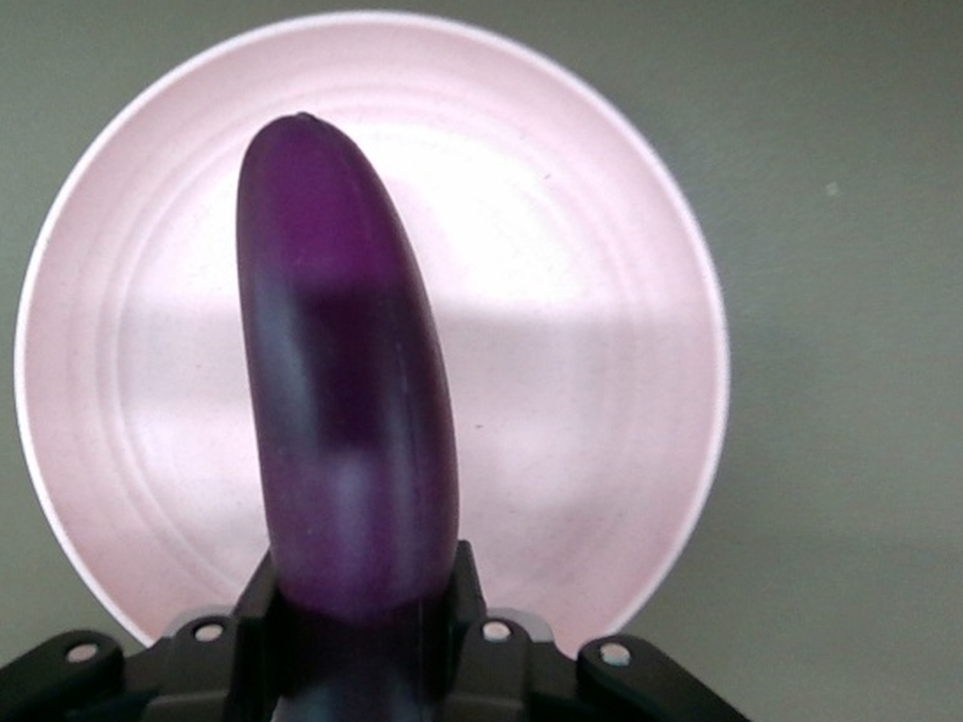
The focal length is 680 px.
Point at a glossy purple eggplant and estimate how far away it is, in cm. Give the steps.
Pixel: (354, 425)
Opposite edges: (316, 119), (377, 624)
Size in the image = sqrt((377 - 316)**2 + (624 - 119)**2) = 509 px
Physical size ~ 9.9 cm
Depth = focal length * physical size / size in the image = 680 * 9.9 / 509 = 13.2 cm
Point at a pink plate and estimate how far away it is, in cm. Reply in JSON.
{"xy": [569, 272], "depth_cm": 20.4}
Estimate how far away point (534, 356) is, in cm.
20.6
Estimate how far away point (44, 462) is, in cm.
19.3
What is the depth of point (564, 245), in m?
0.204
